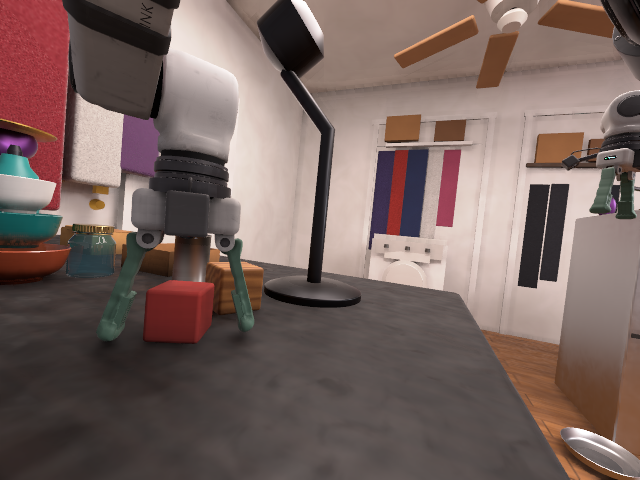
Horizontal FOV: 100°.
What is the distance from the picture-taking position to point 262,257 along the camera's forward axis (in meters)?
3.089

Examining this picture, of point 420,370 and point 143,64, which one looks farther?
point 420,370

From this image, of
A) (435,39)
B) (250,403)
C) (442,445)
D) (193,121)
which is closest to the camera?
(442,445)

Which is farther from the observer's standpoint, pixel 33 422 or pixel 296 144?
pixel 296 144

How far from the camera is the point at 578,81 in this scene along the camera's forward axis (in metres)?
2.551

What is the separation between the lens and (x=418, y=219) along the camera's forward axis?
3.044 m

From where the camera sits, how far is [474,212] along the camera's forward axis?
9.412 ft

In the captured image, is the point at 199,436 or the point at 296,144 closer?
the point at 199,436

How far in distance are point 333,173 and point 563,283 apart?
2.663 m

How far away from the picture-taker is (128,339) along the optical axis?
252 mm

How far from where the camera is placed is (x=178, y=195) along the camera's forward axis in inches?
8.37

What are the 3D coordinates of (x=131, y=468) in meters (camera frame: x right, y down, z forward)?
(-0.088, 0.107, 0.126)

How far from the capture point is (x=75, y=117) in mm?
1249

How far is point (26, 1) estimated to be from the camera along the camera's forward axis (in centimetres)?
106.2

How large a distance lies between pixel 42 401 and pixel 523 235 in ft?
11.084

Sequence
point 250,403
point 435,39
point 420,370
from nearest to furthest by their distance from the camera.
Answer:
point 250,403 → point 420,370 → point 435,39

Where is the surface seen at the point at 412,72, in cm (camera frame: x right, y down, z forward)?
(100.5, -182.0, 292.2)

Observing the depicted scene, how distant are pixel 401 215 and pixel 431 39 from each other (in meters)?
1.661

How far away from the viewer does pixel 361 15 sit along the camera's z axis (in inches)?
87.64

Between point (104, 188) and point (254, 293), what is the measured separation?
5.125 ft

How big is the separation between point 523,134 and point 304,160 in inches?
95.59

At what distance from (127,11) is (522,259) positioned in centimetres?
335.8

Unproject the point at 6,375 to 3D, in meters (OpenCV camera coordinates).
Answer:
(-0.214, 0.093, 0.184)
